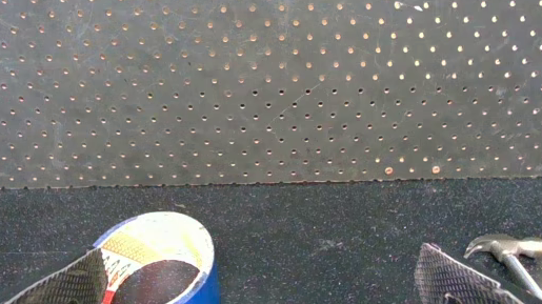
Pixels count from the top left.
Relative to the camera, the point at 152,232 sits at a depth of 280 mm.
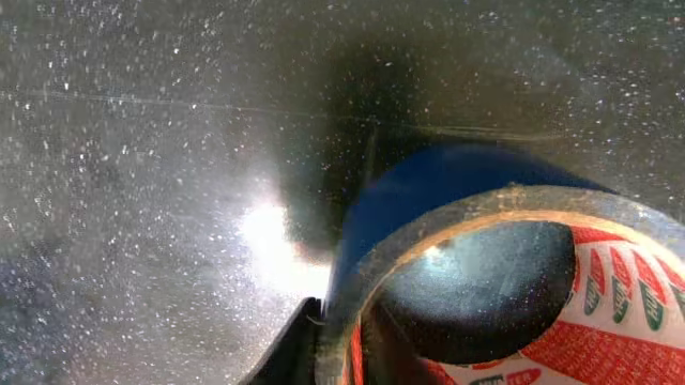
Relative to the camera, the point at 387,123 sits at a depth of 116 mm.
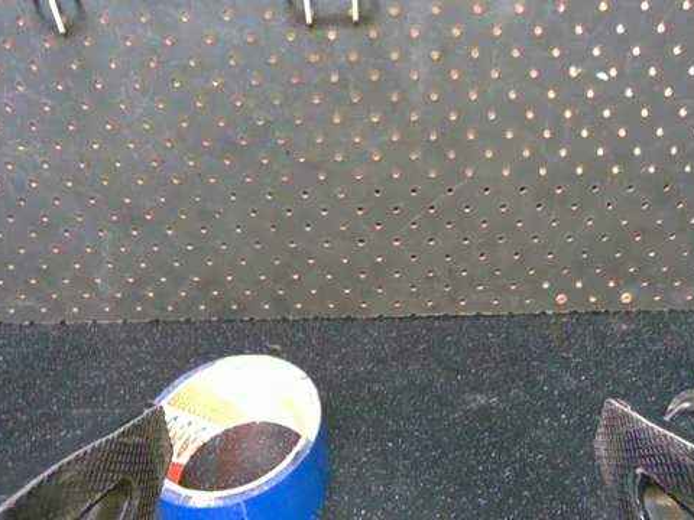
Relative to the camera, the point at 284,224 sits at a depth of 357 mm.
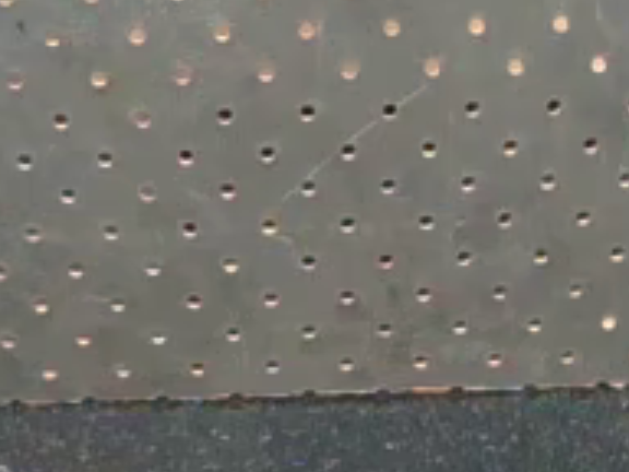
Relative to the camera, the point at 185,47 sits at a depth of 331 mm.
